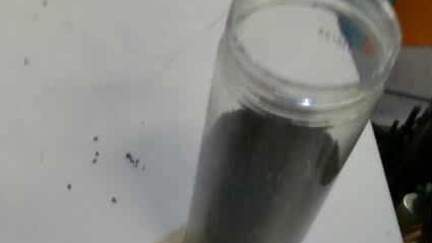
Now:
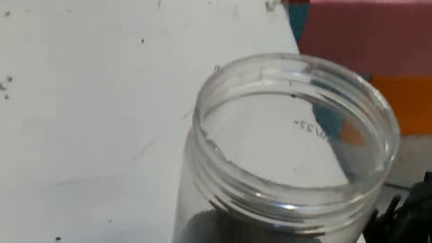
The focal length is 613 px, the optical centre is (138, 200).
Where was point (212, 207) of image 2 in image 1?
[239, 105]
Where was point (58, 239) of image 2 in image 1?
[96, 139]
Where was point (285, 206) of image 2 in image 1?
[301, 103]
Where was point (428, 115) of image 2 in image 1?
out of view
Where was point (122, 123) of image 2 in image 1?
[154, 31]
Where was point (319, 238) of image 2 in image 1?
[329, 131]
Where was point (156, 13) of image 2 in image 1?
out of view
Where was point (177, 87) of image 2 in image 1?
out of view
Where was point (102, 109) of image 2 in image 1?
[135, 16]
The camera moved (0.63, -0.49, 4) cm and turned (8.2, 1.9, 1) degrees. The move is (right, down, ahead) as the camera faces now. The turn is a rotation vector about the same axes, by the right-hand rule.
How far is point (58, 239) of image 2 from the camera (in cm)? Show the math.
In image 1: (96, 139)
Lens distortion: small
With the camera's turn undone = (96, 139) rotated by (-8.2, -1.9, -1) degrees = (75, 228)
Shift in x = 75 - 58 = 17 px
Pixels from centre = 75 - 138 = -63 px
Depth = (focal length * move right - pixels from centre * move ahead) / shift = (613 * 0.63 - (-63) * 4) / 17 = (386.19 - (-252)) / 17 = 638.19 / 17 = 37.5 cm
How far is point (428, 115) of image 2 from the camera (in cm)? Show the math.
In image 1: out of view, so can't triangulate
Estimated depth ~ 122.4 cm
